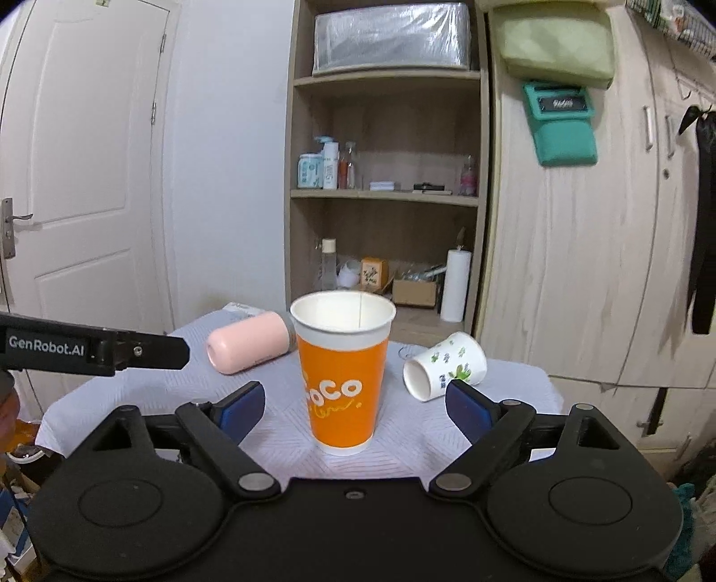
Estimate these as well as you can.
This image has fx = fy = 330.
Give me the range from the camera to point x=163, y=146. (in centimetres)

Roughly 121.8 cm

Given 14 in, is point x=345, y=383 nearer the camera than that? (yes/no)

Yes

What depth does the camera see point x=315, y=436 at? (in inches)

Roughly 11.6 in

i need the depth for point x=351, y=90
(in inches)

Roughly 29.8 in

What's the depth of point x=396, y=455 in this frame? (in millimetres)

Roughly 290 mm

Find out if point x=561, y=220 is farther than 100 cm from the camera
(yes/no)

No

